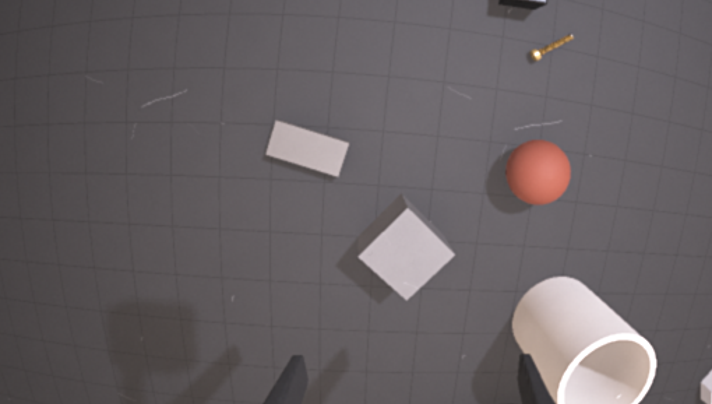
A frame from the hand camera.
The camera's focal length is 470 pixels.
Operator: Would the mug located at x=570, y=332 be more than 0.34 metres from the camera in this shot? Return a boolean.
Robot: false
